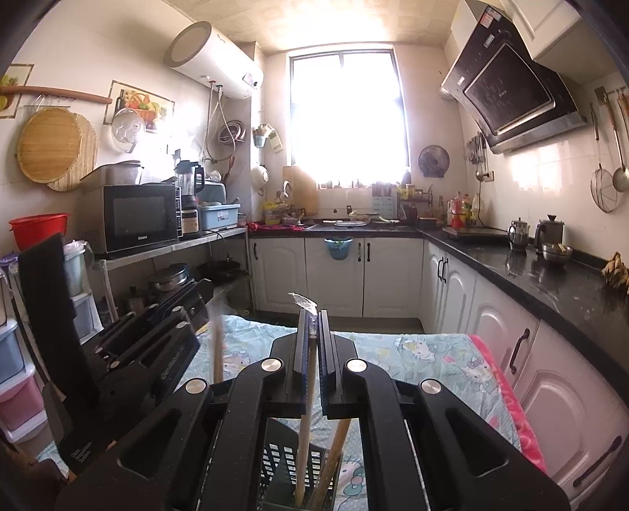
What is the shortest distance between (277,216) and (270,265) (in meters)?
0.527

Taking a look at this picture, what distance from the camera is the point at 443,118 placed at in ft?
5.553

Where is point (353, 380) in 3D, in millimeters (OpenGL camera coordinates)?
(14, -42, -74)

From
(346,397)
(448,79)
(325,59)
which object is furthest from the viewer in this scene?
(325,59)

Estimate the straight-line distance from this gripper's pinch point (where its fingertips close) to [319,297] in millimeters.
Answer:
1614

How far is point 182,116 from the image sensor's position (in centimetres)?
134.5

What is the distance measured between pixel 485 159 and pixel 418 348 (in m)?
1.634

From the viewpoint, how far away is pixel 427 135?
1768 mm

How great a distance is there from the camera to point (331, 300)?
5.607 feet

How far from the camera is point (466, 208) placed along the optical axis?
1500 mm

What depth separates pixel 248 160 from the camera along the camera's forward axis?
1.870m

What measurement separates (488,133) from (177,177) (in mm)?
1858

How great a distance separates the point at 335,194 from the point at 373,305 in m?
1.028

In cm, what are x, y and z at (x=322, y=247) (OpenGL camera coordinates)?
(6.7, 7.2, -163.6)

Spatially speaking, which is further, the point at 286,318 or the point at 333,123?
the point at 333,123

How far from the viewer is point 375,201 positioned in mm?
1992

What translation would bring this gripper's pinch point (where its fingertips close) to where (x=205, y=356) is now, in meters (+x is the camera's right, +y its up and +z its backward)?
(-0.238, -0.180, -0.335)

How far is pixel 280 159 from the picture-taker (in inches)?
83.30

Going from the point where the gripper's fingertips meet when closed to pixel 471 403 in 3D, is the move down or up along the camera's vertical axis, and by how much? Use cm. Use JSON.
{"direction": "down", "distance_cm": 22.4}

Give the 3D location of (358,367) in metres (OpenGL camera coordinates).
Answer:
(0.016, -0.038, -0.078)

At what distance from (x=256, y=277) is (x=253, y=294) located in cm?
14.0

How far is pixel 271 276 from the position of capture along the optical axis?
1.766 meters

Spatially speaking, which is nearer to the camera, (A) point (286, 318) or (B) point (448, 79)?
(B) point (448, 79)

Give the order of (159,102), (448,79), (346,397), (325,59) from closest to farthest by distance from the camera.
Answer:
(346,397) < (448,79) < (159,102) < (325,59)

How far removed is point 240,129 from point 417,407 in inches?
84.01

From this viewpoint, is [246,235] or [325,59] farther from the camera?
[325,59]

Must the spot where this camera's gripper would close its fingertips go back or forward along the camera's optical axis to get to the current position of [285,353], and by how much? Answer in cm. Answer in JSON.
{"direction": "back", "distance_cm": 4.1}
